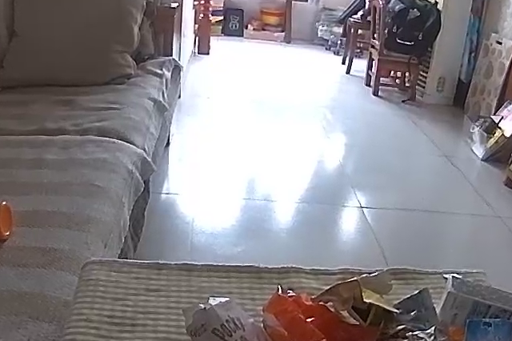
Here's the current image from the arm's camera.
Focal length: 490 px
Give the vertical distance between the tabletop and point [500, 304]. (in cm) 5.7
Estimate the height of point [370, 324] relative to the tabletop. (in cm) 7.5
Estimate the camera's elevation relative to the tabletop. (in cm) 36.0
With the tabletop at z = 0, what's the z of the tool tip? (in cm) 26.6
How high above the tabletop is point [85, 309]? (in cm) 0.0
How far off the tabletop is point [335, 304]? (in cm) 9.1
